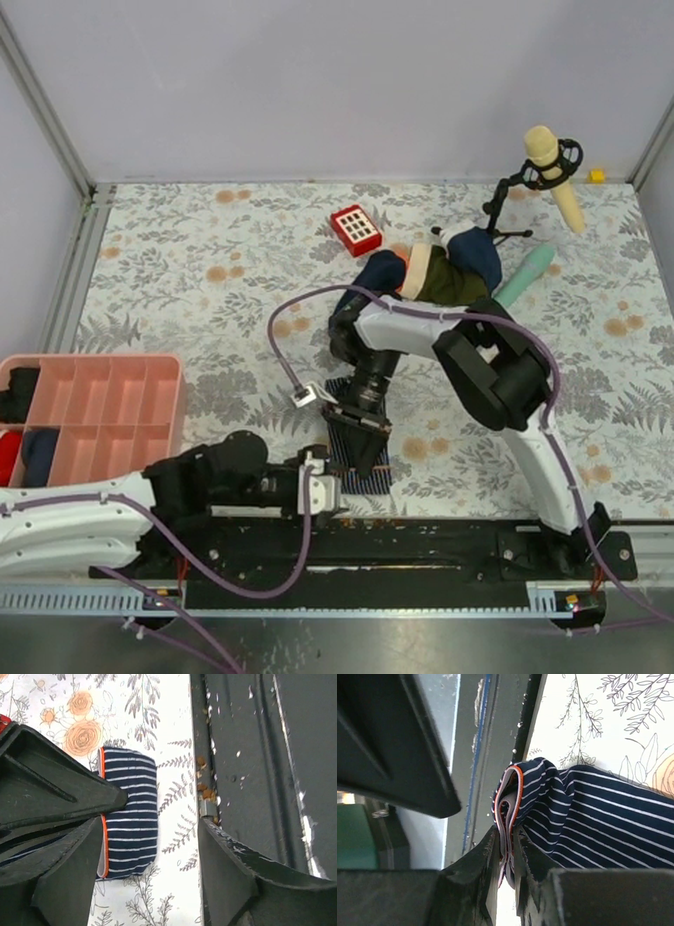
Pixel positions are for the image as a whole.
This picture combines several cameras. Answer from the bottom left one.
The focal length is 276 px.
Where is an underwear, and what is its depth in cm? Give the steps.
Pixel: (133, 810)
Opposite edges: (126, 876), (128, 749)
Size in pixels = √((128 - 126)² + (876 - 749)²) = 127 px
True size ≈ 9.4 cm
Depth = focal length · true size / size in pixels = 276 · 9.4 / 127 = 20.4 cm
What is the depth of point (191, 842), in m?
0.217
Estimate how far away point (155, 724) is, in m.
0.258
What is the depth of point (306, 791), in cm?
20.4
